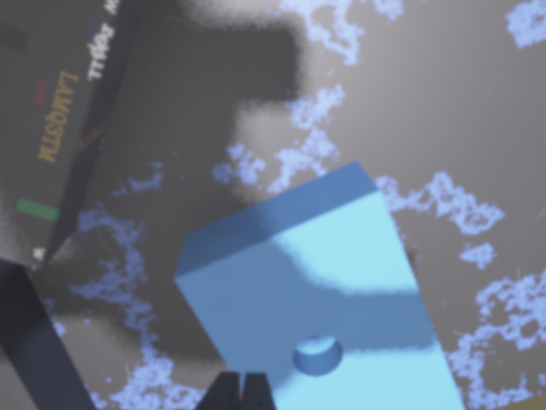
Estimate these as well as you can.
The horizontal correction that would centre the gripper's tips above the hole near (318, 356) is 0.028 meters.
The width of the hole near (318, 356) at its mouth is 0.016 meters.
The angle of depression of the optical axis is 67 degrees.
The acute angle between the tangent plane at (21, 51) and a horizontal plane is 0 degrees.
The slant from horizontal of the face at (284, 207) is 90 degrees.
